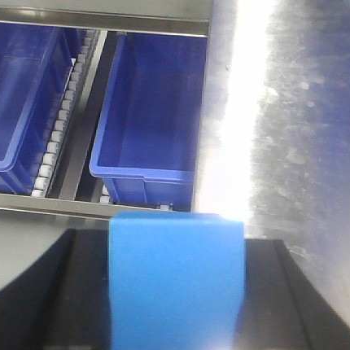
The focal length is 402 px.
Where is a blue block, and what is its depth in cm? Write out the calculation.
Location: (177, 285)
Edge pixels: (109, 285), (244, 285)
Span in the image = 244 - 109 = 135 px
True span ≈ 3.2 cm
Depth = focal length * true span / span in the image = 402 * 3.2 / 135 = 9.5 cm
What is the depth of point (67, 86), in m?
1.053
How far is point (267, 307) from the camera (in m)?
0.086
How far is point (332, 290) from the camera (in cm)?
24.4
